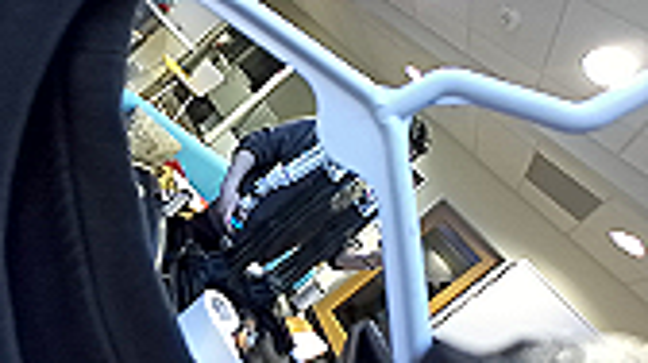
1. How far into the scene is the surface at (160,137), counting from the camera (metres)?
1.779 m
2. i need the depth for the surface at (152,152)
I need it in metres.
1.763 m
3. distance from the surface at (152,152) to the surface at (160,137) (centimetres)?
8.9 cm
